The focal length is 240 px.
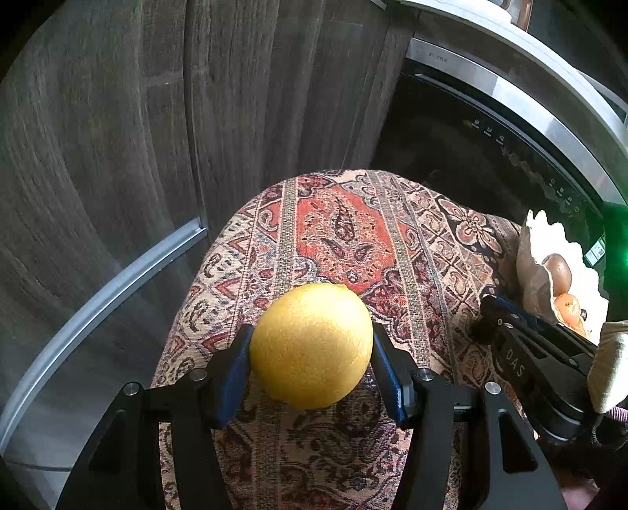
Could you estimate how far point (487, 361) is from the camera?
0.514ft

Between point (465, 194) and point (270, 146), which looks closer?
point (270, 146)

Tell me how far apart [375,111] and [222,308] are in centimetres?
48.3

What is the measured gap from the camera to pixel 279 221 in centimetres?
21.1

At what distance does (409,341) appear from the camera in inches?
6.32

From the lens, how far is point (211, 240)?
30.6cm

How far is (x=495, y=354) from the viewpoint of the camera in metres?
0.155

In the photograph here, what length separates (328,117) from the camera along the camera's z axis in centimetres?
35.3

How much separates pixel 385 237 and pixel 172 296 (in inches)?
11.03

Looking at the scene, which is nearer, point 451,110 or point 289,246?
point 289,246

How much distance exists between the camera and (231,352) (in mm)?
89

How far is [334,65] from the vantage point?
0.875 ft

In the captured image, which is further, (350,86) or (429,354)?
(350,86)

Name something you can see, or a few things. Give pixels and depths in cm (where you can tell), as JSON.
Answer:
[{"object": "dark wood-grain panel", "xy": [118, 137]}, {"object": "patterned cloth", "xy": [342, 235], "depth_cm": 21.3}, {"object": "yellow lemon", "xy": [311, 345], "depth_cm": 8.6}]

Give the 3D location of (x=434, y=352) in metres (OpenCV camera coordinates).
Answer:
(0.093, 0.065, 0.157)

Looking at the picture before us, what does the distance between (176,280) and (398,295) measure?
10.58 inches

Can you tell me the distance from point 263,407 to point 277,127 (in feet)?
1.009

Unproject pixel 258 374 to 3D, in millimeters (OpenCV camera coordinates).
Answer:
(-21, 44, 90)
